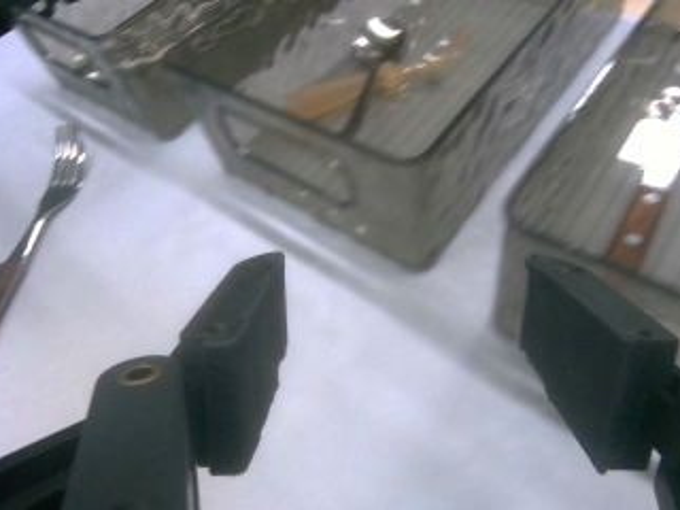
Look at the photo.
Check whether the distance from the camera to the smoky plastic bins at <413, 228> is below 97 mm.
No
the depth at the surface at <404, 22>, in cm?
It's about 34.5 cm away.
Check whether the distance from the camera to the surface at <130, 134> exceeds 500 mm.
No
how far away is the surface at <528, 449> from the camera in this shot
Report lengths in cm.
The surface at <528, 449> sits about 17.2 cm away.
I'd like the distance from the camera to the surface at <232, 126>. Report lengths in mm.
The camera is 235 mm from the surface at <232, 126>.
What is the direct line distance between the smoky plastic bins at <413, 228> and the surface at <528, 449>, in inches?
3.8 in or so.
